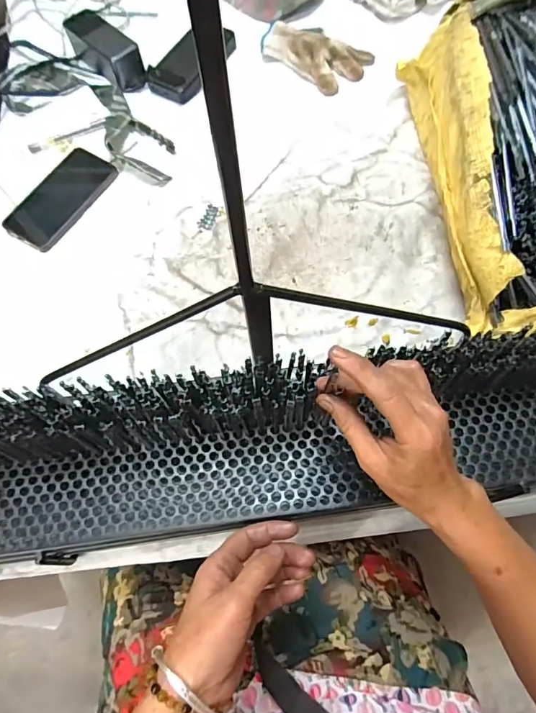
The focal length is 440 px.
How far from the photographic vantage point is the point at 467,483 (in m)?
0.319

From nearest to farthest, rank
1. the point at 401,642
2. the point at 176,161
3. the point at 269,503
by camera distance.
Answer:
the point at 269,503 → the point at 401,642 → the point at 176,161

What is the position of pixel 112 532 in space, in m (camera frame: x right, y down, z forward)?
(-0.134, 0.153, 0.379)

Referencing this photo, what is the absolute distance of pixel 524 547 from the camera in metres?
0.311

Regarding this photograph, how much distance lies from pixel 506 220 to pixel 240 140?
40.8 cm

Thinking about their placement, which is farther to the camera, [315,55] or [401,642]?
[315,55]

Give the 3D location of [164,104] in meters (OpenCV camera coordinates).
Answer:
(-0.162, -0.397, 0.716)

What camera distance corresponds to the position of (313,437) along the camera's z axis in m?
0.406

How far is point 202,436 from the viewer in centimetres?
40.7

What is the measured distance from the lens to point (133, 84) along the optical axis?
72.0cm

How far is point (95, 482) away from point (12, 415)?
3.53 inches

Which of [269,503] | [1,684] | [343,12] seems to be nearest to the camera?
[269,503]

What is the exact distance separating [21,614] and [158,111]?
736 mm

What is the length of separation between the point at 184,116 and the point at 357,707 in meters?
0.786

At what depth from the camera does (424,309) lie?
21.64 inches

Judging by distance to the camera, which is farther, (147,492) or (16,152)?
(16,152)

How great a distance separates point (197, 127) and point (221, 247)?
233 millimetres

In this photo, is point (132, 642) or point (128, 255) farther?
point (128, 255)

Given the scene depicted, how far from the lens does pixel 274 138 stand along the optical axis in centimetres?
67.5

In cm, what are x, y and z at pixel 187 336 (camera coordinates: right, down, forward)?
(-9.6, -2.3, 53.0)

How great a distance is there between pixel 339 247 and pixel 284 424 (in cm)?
28.9

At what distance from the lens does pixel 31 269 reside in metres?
0.599

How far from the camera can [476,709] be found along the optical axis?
0.392 meters
